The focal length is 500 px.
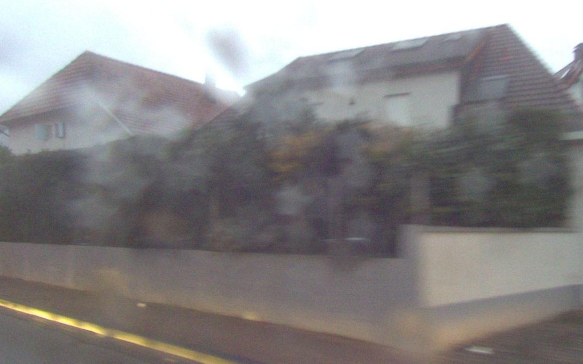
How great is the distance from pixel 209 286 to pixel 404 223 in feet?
11.8

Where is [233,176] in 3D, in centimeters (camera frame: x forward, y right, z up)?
(869, -99, 9)

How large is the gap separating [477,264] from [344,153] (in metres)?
2.27

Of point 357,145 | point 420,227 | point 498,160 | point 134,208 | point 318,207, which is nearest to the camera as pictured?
point 420,227

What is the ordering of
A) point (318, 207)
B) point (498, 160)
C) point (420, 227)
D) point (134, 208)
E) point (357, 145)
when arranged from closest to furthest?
point (420, 227) → point (498, 160) → point (357, 145) → point (318, 207) → point (134, 208)

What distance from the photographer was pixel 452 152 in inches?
230

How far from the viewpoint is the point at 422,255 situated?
206 inches

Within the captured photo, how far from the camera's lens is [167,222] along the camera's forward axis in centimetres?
897

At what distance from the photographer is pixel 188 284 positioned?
27.5 ft

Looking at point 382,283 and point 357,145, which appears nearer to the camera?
point 382,283

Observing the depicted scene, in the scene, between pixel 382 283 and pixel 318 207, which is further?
pixel 318 207

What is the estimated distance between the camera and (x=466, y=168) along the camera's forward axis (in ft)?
19.0

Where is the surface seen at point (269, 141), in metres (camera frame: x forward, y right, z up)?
(9.48, -0.40, 0.74)

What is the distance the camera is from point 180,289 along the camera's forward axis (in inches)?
332

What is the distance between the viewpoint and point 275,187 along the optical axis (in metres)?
8.45

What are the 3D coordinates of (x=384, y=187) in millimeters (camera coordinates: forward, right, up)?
(5786, 1101, -63)

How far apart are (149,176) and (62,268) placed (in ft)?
14.7

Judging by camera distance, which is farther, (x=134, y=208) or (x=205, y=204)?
(x=134, y=208)

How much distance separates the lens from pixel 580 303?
738 cm

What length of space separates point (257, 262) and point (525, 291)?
372 centimetres

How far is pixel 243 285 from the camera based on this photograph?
7312mm

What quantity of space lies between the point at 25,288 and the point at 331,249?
28.8ft

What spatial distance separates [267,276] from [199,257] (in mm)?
1677
